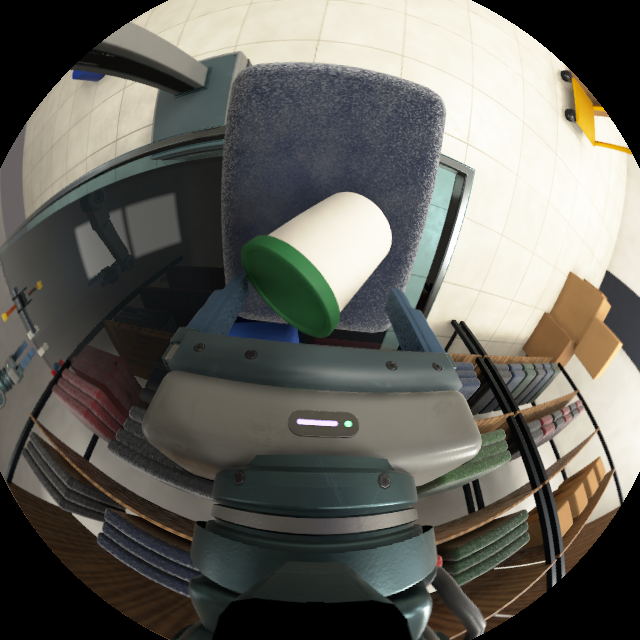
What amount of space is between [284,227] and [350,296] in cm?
6.4

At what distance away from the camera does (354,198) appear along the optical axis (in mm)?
143

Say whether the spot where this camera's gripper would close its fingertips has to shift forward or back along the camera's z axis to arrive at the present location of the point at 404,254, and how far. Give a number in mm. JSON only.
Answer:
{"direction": "forward", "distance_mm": 54}

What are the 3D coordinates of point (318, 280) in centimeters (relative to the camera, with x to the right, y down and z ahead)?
(-0.1, -2.0, 10.9)

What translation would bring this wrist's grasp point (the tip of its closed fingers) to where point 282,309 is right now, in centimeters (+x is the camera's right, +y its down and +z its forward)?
(-2.9, 1.4, 0.7)

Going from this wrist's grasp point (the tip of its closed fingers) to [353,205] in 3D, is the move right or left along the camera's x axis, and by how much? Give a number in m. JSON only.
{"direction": "right", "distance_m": 0.025}

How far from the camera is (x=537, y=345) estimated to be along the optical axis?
53.82 inches

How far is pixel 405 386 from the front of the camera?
6.6cm

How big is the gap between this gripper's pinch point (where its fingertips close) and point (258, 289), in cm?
5.0

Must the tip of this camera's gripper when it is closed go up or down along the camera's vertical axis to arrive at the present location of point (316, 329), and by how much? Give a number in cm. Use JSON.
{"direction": "down", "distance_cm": 2.9}

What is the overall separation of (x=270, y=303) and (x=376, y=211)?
0.113 meters

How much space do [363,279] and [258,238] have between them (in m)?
0.077

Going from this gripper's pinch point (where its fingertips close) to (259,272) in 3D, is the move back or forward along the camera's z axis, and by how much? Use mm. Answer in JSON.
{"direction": "back", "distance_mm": 18}

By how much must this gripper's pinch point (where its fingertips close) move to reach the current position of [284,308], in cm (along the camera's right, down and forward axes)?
(-2.7, 1.4, 0.2)

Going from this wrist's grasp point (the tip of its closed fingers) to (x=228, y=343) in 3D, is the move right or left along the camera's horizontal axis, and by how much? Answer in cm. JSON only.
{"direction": "left", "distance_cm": 3.3}

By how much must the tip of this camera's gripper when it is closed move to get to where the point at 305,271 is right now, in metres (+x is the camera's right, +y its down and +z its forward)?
(-0.007, -0.002, -0.056)

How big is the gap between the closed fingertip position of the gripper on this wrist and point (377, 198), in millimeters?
115

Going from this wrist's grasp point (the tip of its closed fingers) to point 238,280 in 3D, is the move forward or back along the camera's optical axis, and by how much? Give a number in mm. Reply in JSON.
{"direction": "back", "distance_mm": 20}

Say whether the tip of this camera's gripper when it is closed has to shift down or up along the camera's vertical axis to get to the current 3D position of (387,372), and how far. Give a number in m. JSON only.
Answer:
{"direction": "down", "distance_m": 0.041}

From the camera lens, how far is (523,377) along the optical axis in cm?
100.0
